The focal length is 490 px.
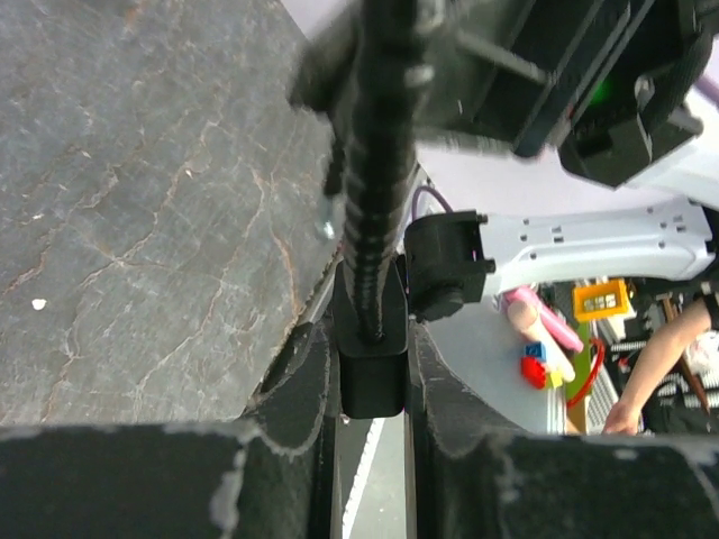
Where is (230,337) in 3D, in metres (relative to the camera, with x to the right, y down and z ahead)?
(-0.100, 0.053, 0.384)

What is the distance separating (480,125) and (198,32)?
411 mm

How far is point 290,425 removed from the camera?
74 mm

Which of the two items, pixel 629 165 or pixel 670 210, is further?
pixel 670 210

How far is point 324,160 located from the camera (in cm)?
55.8

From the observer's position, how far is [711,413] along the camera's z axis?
296.6cm

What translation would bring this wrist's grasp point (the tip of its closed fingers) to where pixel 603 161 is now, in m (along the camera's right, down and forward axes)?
(0.121, -0.075, 0.097)

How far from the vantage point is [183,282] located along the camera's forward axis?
366 mm

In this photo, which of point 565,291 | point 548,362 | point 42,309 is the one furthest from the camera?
point 565,291

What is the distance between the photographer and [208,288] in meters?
0.38

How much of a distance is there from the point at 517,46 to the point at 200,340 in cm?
29.9

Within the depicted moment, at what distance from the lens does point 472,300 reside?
43.3cm

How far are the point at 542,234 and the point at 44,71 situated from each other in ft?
1.29

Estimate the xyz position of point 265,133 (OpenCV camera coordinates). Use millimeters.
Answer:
(-94, -137, 494)

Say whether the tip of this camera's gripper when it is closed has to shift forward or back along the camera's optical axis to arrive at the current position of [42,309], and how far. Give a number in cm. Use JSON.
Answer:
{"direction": "forward", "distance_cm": 14.1}

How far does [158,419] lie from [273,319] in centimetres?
12.8

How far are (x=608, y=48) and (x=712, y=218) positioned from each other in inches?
13.44

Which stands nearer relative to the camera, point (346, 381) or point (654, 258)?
point (346, 381)

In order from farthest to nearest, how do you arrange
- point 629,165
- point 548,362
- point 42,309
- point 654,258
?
point 548,362
point 654,258
point 42,309
point 629,165

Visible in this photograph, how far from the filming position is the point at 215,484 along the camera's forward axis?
32mm

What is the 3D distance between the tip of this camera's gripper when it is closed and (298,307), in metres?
0.31

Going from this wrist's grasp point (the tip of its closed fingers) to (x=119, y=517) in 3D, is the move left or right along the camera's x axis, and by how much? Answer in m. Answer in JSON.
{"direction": "left", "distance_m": 0.021}

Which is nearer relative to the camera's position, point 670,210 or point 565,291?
point 670,210

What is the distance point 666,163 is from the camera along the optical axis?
28.2 cm

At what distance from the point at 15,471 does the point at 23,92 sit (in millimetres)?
369

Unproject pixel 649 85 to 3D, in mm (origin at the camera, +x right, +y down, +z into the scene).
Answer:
(140, -89, 226)

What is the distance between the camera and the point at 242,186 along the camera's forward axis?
44.4 cm
